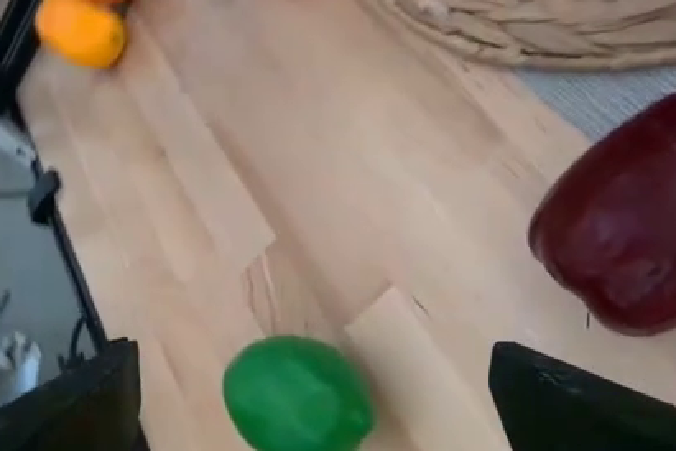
### Which image direction, left or right, takes a centred tool away from the dark red pepper at (663, 211)?
left

### If a printed copy of the photo were rotated by 180 degrees once, where would the dark red pepper at (663, 211) be, right or left?
left

